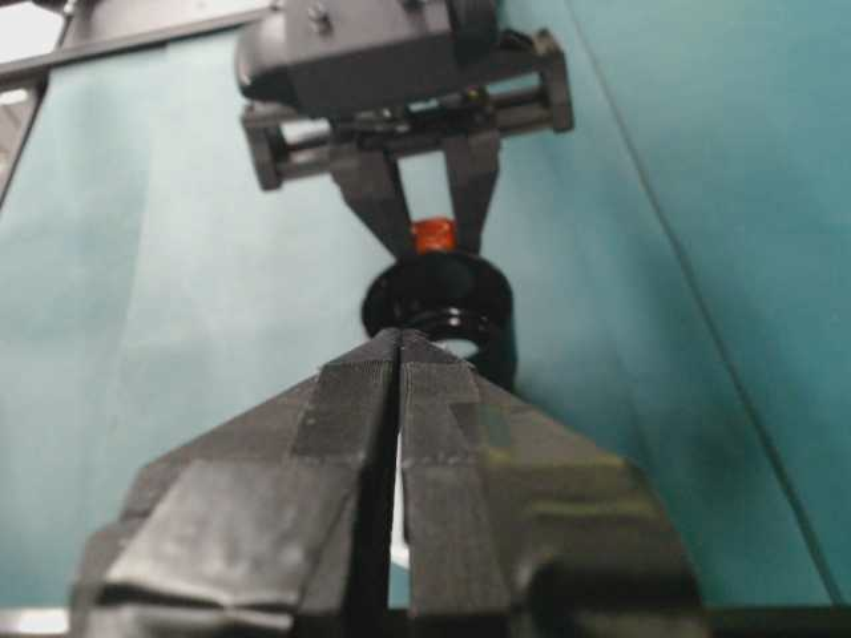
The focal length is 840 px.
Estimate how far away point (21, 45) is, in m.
0.841
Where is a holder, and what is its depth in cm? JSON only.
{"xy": [439, 306], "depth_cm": 42.3}
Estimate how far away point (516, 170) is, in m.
0.570
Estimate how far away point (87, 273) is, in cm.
56.9
